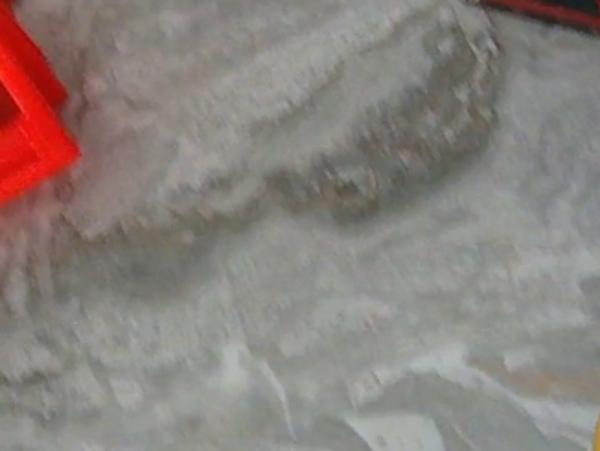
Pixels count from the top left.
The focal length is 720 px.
Say the depth of the surface at (323, 104).
A. 0.066 m
B. 0.320 m
C. 0.189 m
D. 0.112 m
B. 0.320 m
What's the range from the camera to the surface at (227, 310)?
A. 0.199 m
B. 0.297 m
B. 0.297 m
What's the camera depth reading for the surface at (120, 159)?
A. 0.336 m
B. 0.164 m
C. 0.689 m
D. 1.413 m
A. 0.336 m
Which one is more distant from the lens: the surface at (451, 109) or the surface at (30, 8)?
A. the surface at (451, 109)
B. the surface at (30, 8)
B. the surface at (30, 8)
the depth at the surface at (249, 39)?
A. 0.523 m
B. 0.343 m
C. 0.797 m
D. 0.225 m
B. 0.343 m
i need the depth for the surface at (205, 6)
A. 0.357 m
B. 0.234 m
C. 0.154 m
A. 0.357 m
